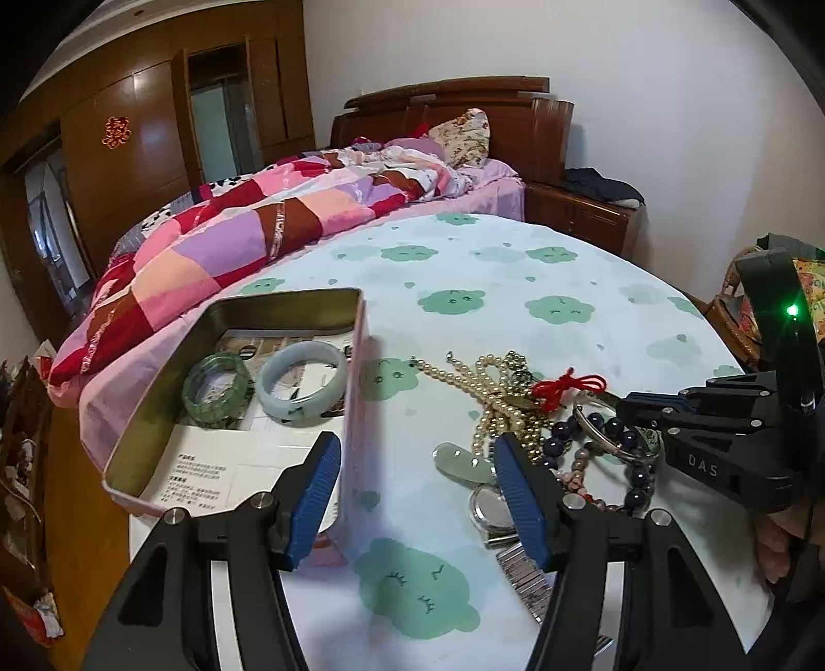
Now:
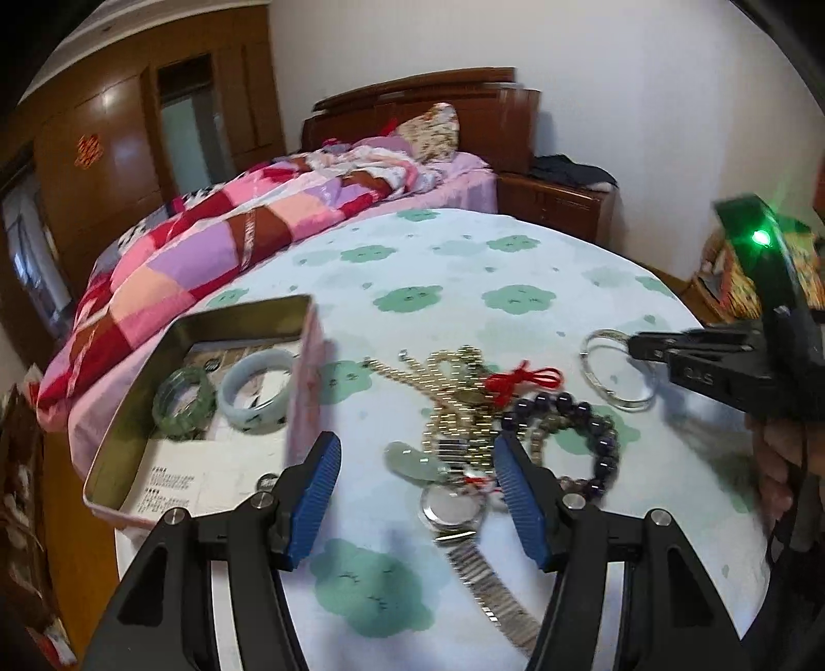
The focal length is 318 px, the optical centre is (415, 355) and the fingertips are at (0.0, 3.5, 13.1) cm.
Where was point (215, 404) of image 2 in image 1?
[251, 393]
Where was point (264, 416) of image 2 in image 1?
[307, 409]
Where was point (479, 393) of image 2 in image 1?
[527, 399]
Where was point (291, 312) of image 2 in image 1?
[333, 305]
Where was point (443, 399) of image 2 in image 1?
[493, 402]
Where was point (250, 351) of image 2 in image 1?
[290, 342]
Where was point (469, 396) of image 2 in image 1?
[517, 401]
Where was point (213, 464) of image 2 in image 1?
[248, 455]
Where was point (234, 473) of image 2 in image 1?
[270, 465]
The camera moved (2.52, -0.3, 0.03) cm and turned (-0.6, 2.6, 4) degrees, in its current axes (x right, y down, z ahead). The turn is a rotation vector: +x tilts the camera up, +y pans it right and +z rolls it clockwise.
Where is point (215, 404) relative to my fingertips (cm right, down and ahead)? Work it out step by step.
In image 1: (251, 393)
Lens distortion: too large to triangulate
Depth ~ 21.9 cm
Right of the camera ~ -16.3 cm
Down from the camera ~ 4.0 cm
Offset = (right, down, depth) - fingertips = (-16.3, 4.0, 21.9) - (0.0, 3.5, 13.1) = (-16.3, 0.5, 8.8) cm
Between the fingers? no
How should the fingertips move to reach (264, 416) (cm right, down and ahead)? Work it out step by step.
In image 1: (307, 409)
Lens distortion: too large to triangulate
Depth ~ 19.4 cm
Right of the camera ~ -10.2 cm
Down from the camera ~ 4.1 cm
Offset = (right, down, depth) - fingertips = (-10.2, 4.1, 19.4) - (0.0, 3.5, 13.1) = (-10.2, 0.6, 6.3) cm
Between the fingers? no
